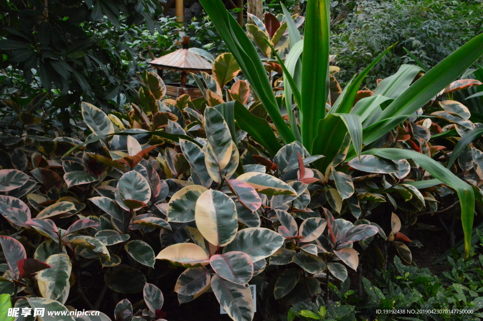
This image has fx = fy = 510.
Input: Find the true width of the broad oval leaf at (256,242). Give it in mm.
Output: 91 millimetres
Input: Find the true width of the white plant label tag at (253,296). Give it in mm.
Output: 83 millimetres
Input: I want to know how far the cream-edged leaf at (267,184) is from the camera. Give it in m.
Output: 1.455 metres
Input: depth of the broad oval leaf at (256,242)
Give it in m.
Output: 1.393 metres
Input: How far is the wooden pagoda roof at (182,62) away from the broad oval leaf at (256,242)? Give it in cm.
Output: 192.3 centimetres
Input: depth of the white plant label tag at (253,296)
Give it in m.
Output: 1.549 metres
